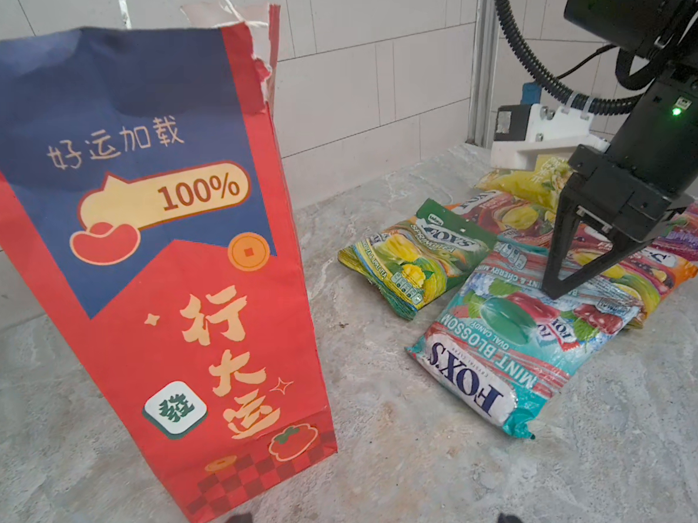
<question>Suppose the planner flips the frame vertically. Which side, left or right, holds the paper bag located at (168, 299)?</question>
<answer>Left.</answer>
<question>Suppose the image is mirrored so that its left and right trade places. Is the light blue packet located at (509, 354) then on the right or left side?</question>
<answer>Left.</answer>
